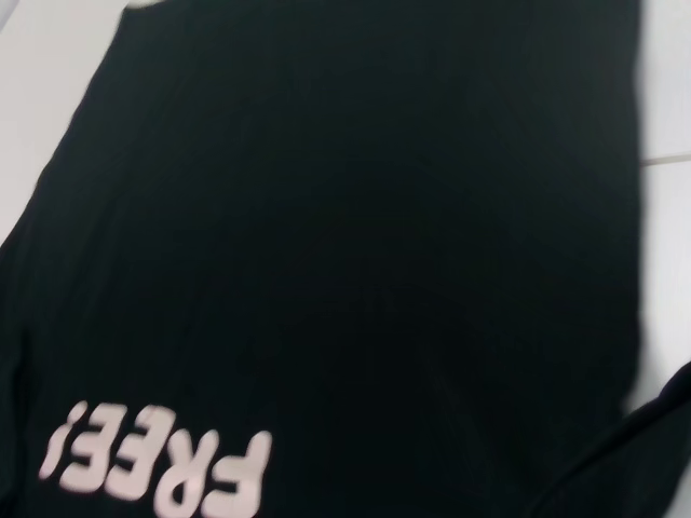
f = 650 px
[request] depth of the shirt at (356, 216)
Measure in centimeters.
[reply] 41.5
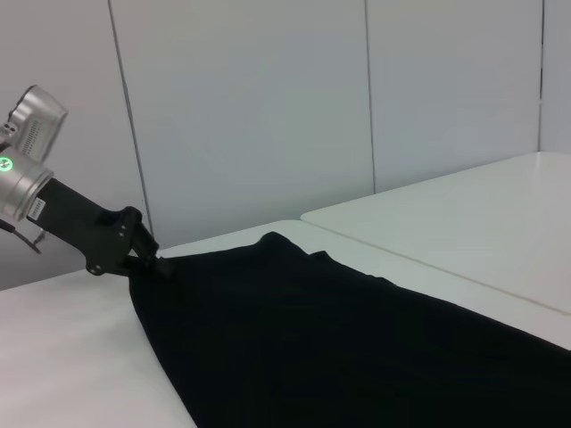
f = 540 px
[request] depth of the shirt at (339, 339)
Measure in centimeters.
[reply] 45.3
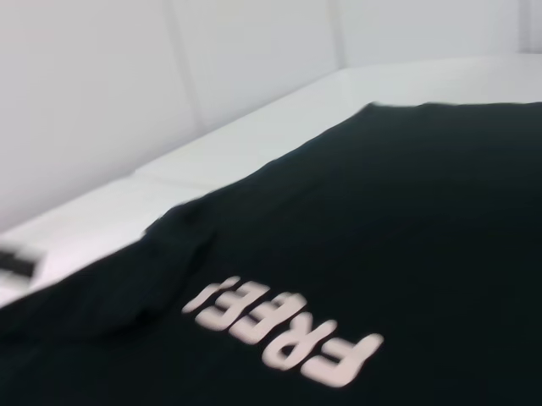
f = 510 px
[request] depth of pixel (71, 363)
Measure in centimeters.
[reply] 39.5
